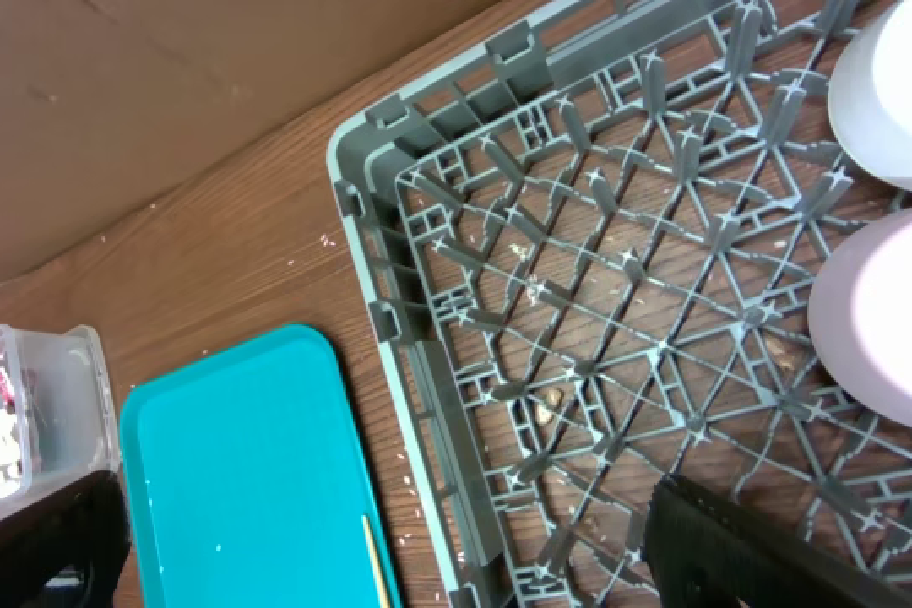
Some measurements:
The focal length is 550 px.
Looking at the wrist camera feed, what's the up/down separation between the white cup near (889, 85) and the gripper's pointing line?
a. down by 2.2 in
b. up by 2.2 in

b

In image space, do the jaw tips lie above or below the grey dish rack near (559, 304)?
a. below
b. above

a

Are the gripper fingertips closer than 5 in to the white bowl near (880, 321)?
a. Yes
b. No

b

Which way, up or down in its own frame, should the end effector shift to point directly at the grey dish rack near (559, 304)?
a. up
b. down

b

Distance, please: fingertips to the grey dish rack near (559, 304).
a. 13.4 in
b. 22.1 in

a

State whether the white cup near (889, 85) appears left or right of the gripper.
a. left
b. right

b

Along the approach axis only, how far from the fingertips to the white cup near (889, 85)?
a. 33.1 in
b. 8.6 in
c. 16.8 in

b

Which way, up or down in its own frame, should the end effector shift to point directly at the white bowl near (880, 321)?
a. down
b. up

a

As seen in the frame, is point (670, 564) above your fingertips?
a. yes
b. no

b

